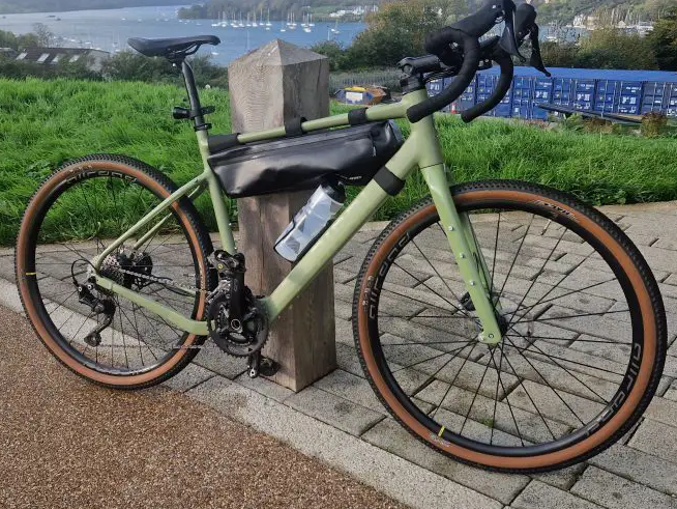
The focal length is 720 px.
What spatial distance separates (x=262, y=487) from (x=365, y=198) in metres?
0.99

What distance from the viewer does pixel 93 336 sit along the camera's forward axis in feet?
9.90

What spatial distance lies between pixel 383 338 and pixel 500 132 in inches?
201

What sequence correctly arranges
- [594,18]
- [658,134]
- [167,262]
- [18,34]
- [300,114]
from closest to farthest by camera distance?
1. [300,114]
2. [167,262]
3. [658,134]
4. [18,34]
5. [594,18]

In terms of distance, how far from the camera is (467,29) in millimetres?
2033

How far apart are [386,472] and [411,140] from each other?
1.08m

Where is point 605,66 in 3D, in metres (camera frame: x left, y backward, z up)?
(-17.60, -48.69, 12.43)

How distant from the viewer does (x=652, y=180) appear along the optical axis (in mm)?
5803

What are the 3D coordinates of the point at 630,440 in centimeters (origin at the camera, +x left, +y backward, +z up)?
(-102, -258, -65)

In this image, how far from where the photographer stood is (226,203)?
269 cm

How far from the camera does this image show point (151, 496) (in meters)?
2.29

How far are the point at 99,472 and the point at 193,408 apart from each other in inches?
18.4

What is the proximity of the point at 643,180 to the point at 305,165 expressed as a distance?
14.0 feet

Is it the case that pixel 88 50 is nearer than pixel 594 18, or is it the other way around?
pixel 88 50

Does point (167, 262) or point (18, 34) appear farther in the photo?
point (18, 34)

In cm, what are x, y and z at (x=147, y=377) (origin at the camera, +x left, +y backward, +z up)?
(77, -287, -49)

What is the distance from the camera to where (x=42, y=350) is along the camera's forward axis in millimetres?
3335

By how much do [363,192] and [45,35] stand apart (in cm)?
2560

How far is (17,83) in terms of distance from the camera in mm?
11046

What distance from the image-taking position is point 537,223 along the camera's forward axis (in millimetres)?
4789

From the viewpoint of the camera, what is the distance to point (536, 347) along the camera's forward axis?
296 cm

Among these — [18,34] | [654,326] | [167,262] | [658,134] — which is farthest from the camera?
[18,34]

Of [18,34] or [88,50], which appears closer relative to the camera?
[88,50]
